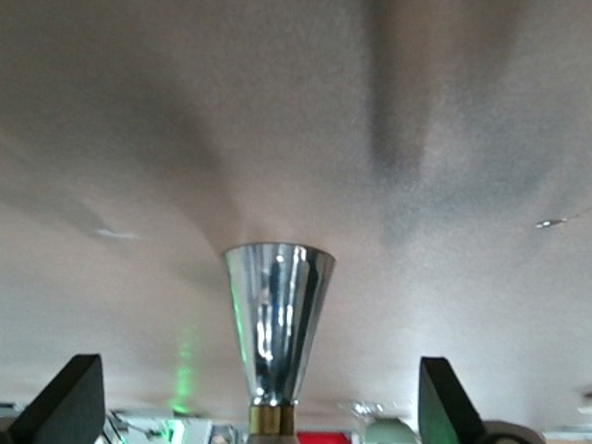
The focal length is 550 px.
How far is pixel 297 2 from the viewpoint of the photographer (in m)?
0.077

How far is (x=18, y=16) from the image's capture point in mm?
81

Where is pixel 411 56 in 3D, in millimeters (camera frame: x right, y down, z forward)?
(19, -27, 88)

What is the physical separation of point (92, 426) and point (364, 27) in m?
0.124

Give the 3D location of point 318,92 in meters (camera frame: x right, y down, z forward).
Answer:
(0.004, -0.024, 0.098)

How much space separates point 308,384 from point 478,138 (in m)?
0.482

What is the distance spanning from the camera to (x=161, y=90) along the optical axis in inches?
3.90

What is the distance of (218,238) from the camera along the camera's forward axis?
17.2 cm

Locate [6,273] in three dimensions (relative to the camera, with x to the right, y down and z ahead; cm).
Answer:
(-11.5, 2.0, 21.7)

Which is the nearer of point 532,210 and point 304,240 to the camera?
point 532,210

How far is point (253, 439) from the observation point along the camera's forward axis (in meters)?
0.173

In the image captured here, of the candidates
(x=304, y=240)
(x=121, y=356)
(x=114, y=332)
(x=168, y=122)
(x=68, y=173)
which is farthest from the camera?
(x=121, y=356)

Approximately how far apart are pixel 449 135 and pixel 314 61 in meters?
0.037

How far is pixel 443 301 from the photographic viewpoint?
0.779ft

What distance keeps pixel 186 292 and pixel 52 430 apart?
0.373ft

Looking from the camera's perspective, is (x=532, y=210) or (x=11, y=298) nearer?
(x=532, y=210)

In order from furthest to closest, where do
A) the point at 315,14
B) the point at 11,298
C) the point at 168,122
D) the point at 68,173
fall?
the point at 11,298, the point at 68,173, the point at 168,122, the point at 315,14

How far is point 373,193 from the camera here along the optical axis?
0.139m

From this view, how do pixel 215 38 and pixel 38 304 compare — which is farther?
pixel 38 304

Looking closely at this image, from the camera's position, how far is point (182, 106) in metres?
0.104

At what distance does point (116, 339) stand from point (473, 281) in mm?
238

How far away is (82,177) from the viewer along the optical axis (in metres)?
0.135
